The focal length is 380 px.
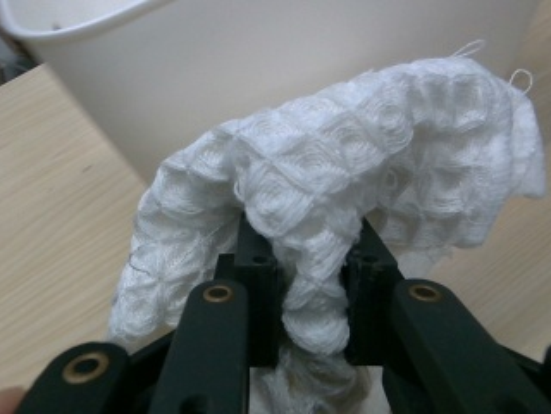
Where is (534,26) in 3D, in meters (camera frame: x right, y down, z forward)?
(0.196, -0.136, 0.284)

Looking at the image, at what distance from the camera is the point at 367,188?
0.290 ft

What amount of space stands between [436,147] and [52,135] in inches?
13.60

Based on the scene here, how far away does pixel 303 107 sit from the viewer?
0.089 metres

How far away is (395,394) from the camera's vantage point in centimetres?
6.9

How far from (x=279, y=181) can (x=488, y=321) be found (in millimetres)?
157

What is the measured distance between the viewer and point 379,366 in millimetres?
81

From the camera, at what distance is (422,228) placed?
10.7 cm

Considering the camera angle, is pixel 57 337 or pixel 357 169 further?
pixel 57 337

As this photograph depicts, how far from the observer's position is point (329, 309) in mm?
82

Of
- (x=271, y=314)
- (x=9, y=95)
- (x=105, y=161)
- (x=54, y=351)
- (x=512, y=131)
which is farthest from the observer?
(x=9, y=95)

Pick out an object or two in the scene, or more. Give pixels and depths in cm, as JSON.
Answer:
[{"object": "cloth", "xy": [350, 173], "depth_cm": 8.3}]

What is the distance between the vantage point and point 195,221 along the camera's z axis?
101 millimetres

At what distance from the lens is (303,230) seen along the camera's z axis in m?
0.081

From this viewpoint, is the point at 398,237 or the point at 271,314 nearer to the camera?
the point at 271,314

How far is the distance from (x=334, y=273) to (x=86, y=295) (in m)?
0.207

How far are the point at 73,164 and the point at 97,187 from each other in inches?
1.62

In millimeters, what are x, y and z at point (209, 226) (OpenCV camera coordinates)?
(-18, 5, 104)
